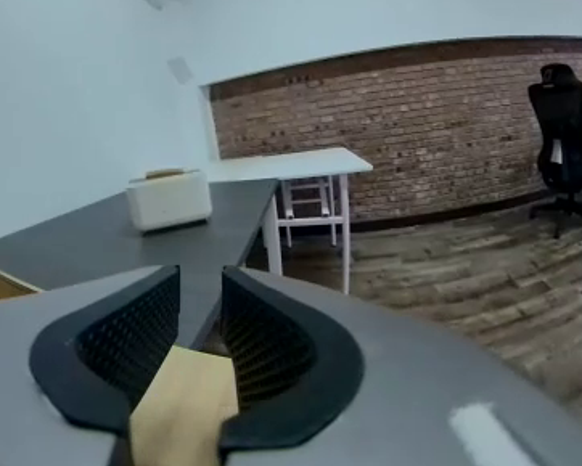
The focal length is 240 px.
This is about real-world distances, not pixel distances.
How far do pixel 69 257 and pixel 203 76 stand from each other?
5.675 feet

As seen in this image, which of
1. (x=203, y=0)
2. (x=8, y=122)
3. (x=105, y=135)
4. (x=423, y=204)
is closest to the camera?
(x=8, y=122)

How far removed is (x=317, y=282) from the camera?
1.577 m

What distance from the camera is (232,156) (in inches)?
75.89

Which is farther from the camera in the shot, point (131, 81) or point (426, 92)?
point (426, 92)

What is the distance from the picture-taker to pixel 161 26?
46.60 inches

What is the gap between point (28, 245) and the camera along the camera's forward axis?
16.43 inches

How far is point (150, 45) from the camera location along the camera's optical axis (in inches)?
43.07

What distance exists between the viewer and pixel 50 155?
0.572 metres

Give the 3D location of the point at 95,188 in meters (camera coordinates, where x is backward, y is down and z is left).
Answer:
(-0.824, -0.146, 0.834)

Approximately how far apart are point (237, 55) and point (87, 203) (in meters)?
1.499

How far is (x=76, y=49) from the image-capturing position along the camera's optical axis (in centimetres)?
56.1

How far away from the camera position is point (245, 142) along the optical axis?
6.140 feet

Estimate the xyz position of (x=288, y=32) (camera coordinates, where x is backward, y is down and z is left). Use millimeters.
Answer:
(-1401, -1400, -82)

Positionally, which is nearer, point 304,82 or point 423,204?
point 304,82

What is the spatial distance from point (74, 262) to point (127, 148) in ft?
2.949

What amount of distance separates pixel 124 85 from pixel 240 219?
42.46 inches

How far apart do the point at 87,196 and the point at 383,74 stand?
2.075m

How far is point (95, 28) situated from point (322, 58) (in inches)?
59.51

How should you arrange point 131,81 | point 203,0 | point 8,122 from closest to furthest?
point 8,122, point 131,81, point 203,0

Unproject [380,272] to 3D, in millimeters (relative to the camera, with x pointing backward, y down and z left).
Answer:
(-1599, 250, -545)

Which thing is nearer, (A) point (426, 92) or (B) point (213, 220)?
(B) point (213, 220)

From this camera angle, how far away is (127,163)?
1.020 metres
